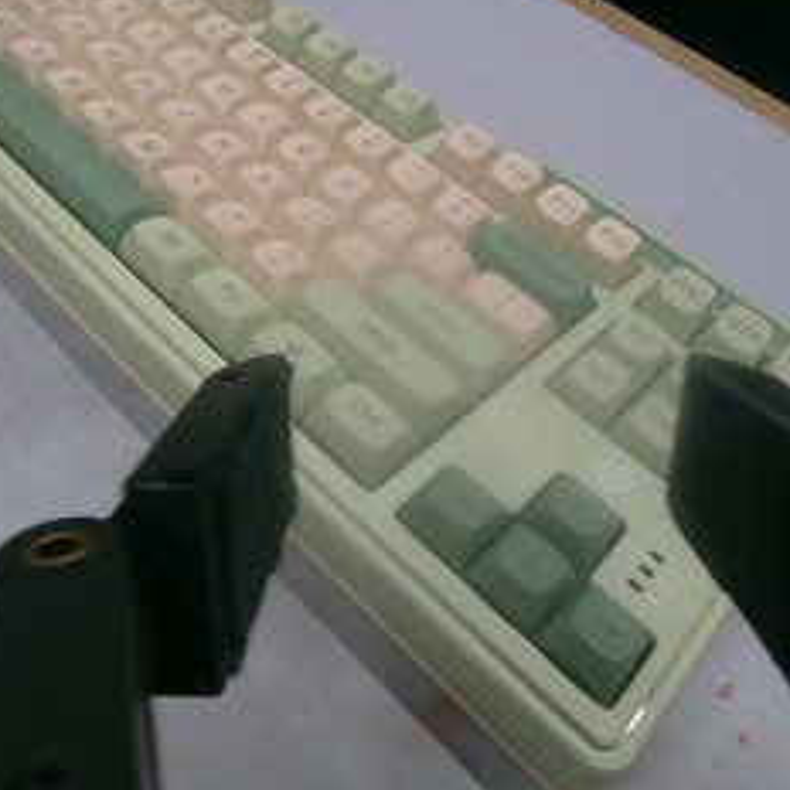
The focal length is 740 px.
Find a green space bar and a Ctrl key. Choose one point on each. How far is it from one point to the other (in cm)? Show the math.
Green space bar: pixel (103, 195), depth ~ 19.3 cm
Ctrl key: pixel (359, 430), depth ~ 16.3 cm
Gap across the image ~ 9.2 cm
Depth gap = 19.3 - 16.3 = 3.0 cm
Total distance = sqrt(gap across the image**2 + depth gap**2) = sqrt(9.2**2 + 3.0**2) = 9.7 cm
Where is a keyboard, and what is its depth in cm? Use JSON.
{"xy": [243, 192], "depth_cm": 20.9}
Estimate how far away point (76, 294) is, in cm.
18.9
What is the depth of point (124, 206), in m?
0.19
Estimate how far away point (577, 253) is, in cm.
22.4
